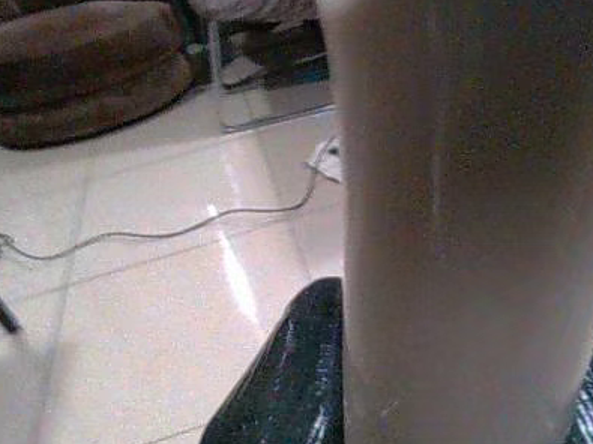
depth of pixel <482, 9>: 2.1 inches
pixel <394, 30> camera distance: 2.3 inches
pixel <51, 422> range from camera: 40.5 inches
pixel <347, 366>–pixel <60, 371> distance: 46.1 inches
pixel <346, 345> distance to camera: 2.3 inches
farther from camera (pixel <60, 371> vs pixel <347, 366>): Pixel <60, 371>
